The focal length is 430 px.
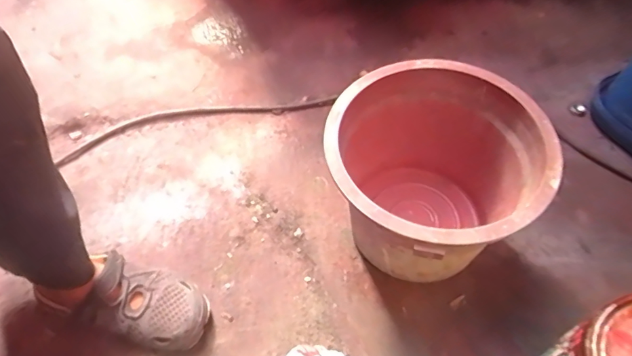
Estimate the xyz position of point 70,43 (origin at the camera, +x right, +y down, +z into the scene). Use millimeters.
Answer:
(-564, -307, 996)

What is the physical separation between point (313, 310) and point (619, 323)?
1.282 feet

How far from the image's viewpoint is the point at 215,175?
799 millimetres

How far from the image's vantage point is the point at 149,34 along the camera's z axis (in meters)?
1.02

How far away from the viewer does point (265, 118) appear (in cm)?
85.8

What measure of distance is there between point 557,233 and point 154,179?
703mm

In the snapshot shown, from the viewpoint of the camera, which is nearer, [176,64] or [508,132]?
[508,132]

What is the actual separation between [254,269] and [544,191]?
437mm

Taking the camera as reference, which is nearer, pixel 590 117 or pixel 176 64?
pixel 590 117

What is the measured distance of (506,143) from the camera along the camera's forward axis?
1.972 feet

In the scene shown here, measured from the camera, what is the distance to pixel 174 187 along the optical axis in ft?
2.58

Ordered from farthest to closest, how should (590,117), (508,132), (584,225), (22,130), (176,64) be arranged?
1. (176,64)
2. (590,117)
3. (584,225)
4. (508,132)
5. (22,130)

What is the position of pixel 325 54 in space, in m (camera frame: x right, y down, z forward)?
(0.021, -0.286, 1.003)

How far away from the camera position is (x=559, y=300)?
0.64m

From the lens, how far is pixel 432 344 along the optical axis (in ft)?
2.00

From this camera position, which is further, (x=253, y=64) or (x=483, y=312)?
(x=253, y=64)

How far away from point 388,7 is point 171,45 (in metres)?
0.54

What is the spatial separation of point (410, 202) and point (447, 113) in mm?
165

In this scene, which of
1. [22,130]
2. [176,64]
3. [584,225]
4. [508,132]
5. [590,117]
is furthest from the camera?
[176,64]

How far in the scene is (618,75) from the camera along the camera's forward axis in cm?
83.3

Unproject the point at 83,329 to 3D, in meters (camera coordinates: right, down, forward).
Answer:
(-0.351, 0.229, 0.656)

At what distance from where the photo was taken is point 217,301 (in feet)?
2.19

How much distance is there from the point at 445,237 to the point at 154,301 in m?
0.42
